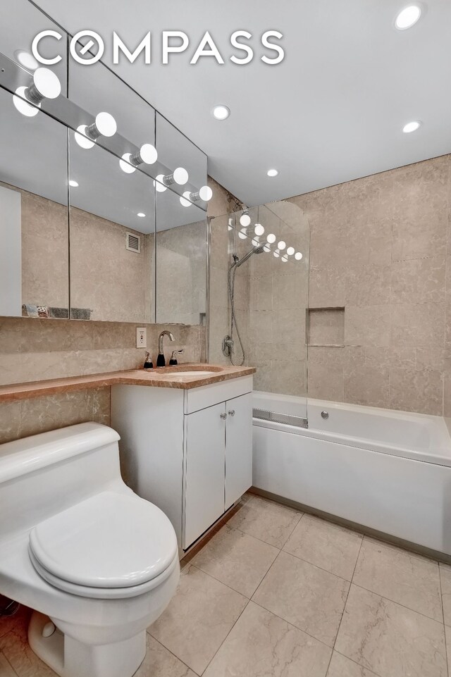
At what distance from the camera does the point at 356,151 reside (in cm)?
201

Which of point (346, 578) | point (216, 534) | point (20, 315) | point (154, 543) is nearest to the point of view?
point (154, 543)

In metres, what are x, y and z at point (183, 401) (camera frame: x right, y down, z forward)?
(-0.19, 0.29, 1.32)

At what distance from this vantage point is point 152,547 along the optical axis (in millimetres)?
890

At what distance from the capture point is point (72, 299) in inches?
50.6

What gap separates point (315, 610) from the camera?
47.1 inches

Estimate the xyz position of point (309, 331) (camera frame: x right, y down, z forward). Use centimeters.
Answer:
(78, -7, 265)

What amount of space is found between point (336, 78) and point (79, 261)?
5.04 ft

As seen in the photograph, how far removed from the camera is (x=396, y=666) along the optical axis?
0.99 meters

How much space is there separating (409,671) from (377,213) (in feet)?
8.57

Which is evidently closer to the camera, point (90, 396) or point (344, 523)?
point (90, 396)

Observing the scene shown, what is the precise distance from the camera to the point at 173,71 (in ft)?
4.52

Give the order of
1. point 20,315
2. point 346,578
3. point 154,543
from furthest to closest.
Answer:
point 346,578, point 20,315, point 154,543

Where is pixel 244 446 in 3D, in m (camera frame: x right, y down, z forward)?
(0.12, 0.67, 1.76)

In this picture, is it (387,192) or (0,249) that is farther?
(387,192)

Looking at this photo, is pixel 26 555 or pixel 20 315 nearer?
pixel 26 555

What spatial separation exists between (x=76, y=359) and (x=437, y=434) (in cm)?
216

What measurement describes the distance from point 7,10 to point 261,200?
2.03 meters

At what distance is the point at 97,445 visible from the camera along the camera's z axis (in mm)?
1237

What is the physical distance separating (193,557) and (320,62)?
8.19 feet

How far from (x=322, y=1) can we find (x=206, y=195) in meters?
1.13

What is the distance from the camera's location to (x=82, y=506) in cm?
111

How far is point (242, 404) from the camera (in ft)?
5.65
